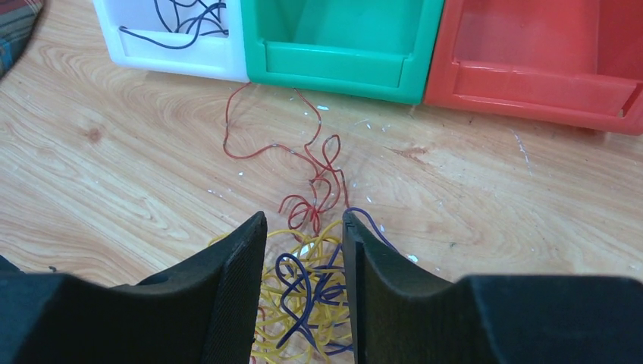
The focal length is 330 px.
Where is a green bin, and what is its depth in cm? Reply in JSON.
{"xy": [371, 28], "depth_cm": 26.0}
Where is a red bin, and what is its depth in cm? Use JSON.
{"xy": [539, 58], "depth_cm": 22.8}
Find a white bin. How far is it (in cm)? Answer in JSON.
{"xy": [213, 58], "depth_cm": 22.9}
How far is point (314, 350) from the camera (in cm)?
19.6
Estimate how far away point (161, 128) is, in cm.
26.7
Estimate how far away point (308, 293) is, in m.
0.204
